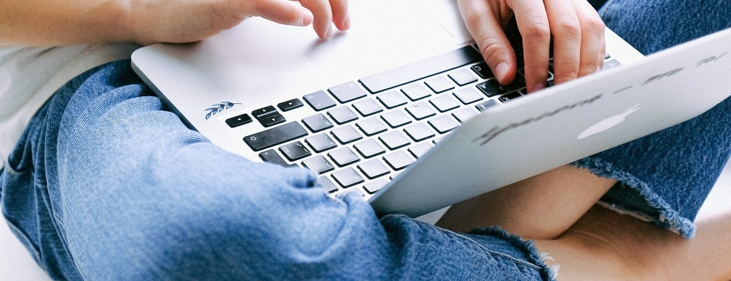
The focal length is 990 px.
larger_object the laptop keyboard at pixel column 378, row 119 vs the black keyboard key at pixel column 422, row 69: the laptop keyboard
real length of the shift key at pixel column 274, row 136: 3.8 centimeters
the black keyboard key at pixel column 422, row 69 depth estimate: 70.3 centimeters
